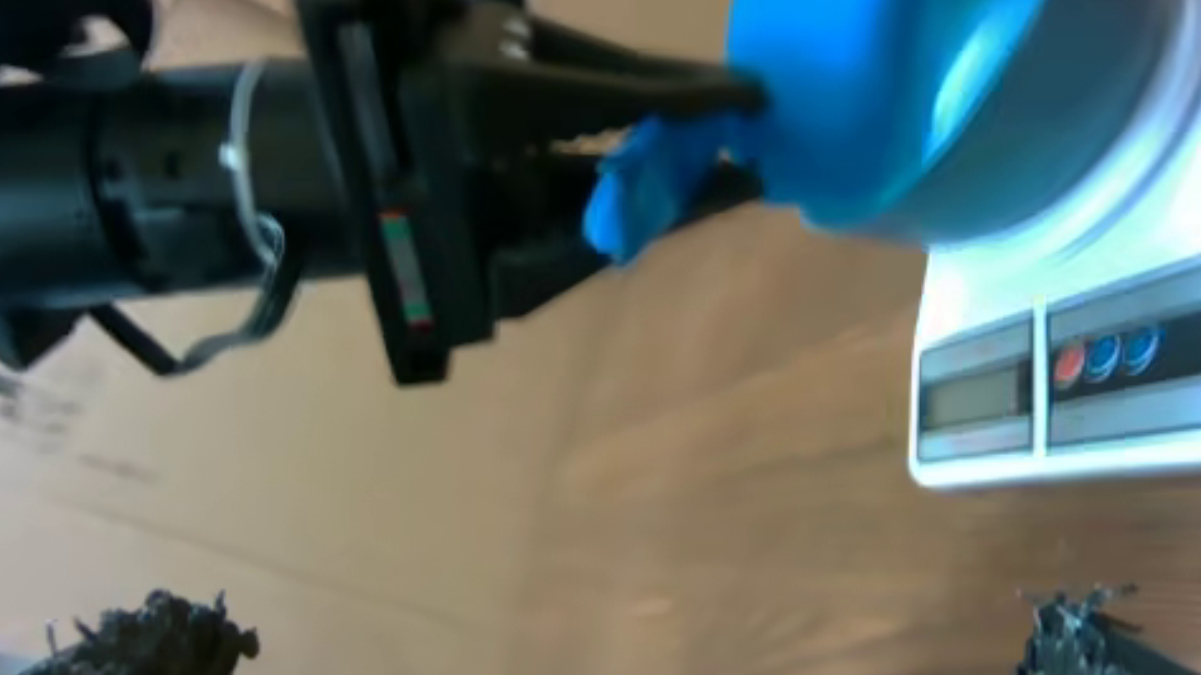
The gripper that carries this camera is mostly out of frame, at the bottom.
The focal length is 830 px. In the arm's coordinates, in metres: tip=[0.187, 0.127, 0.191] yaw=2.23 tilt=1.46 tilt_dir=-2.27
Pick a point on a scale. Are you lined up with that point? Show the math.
Scale: pixel (1090, 336)
Going straight down, the gripper lands: below the picture
Gap right in the picture ≈ -0.006 m
Gap up in the picture ≈ 0.172 m
Picture right, in the arm's axes = (cos(yaw), sin(yaw)) = (cos(2.23), sin(2.23)) = (-0.612, 0.790)
Picture up, in the arm's axes = (-sin(yaw), cos(yaw)) = (-0.790, -0.612)
Move = gap right * picture right + gap up * picture up = -0.006 * (-0.612, 0.790) + 0.172 * (-0.790, -0.612) = (-0.132, -0.110) m
Target = tip + move = (0.187, 0.127) + (-0.132, -0.110) = (0.055, 0.017) m
Length of the move = sqrt((-0.132)^2 + (-0.110)^2) = 0.172 m
Lined up (within 0.02 m)? 0.172 >= 0.02, so no
